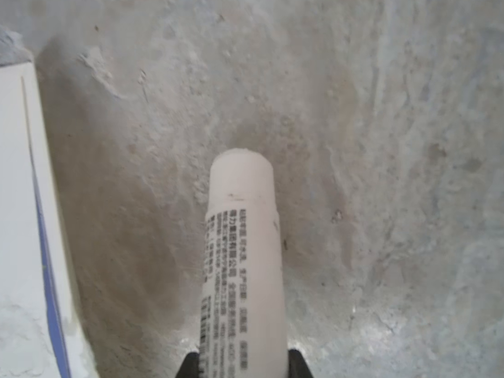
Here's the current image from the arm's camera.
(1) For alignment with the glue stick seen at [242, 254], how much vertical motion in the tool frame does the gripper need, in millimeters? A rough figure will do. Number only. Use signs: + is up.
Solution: 32
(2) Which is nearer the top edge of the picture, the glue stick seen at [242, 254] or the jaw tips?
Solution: the glue stick seen at [242, 254]
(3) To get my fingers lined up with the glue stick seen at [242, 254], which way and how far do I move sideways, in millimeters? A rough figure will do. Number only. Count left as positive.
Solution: -3
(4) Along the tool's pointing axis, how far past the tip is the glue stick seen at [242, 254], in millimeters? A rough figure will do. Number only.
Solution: 11
